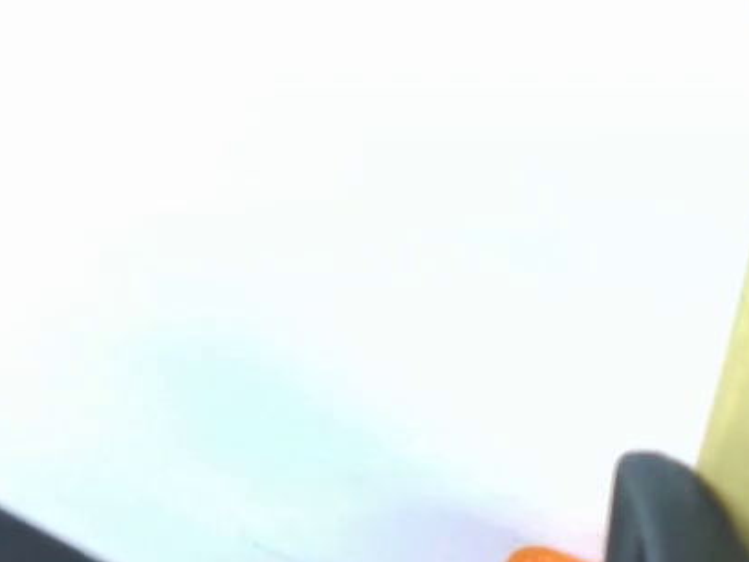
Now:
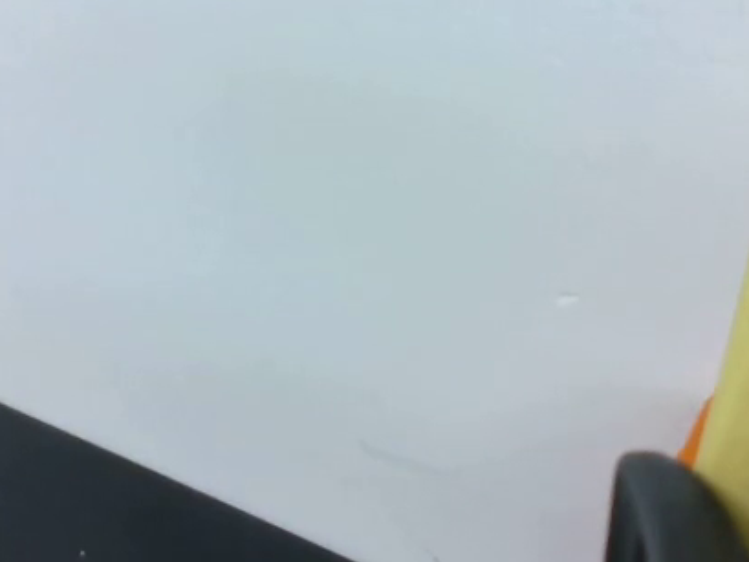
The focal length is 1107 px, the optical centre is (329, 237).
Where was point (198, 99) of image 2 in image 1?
[113, 224]
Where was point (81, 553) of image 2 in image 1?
out of view
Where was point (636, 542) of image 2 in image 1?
on the gripper
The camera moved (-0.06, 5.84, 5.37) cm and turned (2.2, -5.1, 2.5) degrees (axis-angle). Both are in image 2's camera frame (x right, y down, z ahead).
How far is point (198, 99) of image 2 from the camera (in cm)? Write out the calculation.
In image 1: (113, 224)
Lens distortion: small
Without the rotation = (113, 224) rotated by (-2.2, 5.1, -2.5) degrees = (214, 274)
Parallax in y = 274 − 99 = 175 px
Pixels from centre = 274 − 237 = 37 px
Depth = (focal length × move down − pixels from centre × move ahead) / parallax = (1107 × 5.84 − 37 × 5.37) / 175 = (6464.88 − 198.69) / 175 = 6266.19 / 175 = 35.8 cm
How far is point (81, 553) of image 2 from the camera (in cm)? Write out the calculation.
In image 1: out of view, so can't triangulate
Depth ≈ 39.6 cm
